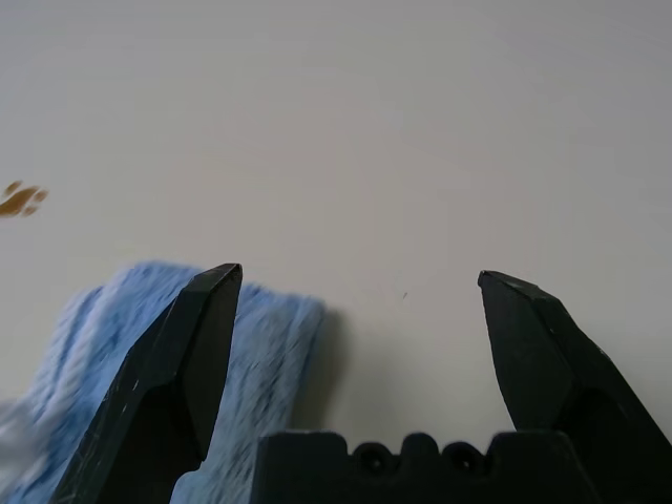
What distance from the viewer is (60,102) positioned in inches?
15.74

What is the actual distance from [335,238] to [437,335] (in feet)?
0.232

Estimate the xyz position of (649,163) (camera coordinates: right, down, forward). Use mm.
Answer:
(142, -40, 182)

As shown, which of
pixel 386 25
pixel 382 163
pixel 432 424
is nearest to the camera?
pixel 432 424

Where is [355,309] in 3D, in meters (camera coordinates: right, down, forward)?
(0.011, 0.025, 0.182)

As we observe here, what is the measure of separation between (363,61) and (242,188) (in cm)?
13.5

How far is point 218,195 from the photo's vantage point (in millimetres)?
252

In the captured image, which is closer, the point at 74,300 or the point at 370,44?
the point at 74,300

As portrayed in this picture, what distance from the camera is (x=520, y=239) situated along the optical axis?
0.178 meters

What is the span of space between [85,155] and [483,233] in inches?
12.07

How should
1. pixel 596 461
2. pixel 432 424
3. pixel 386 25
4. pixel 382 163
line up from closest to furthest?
pixel 596 461, pixel 432 424, pixel 382 163, pixel 386 25

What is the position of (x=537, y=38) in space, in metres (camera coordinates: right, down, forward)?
(0.131, -0.136, 0.259)

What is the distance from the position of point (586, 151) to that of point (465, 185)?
2.29 inches

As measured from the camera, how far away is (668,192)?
0.172 m

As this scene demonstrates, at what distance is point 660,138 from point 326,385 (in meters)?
0.188

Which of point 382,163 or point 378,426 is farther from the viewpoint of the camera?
point 382,163

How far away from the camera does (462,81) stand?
25.3 cm

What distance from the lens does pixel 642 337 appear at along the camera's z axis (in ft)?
0.472

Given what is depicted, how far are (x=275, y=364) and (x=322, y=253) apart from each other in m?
0.069

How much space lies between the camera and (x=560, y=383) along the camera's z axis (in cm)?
7.9

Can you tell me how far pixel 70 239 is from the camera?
26.6 centimetres

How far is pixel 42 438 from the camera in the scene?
14.4cm

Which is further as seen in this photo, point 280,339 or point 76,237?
point 76,237
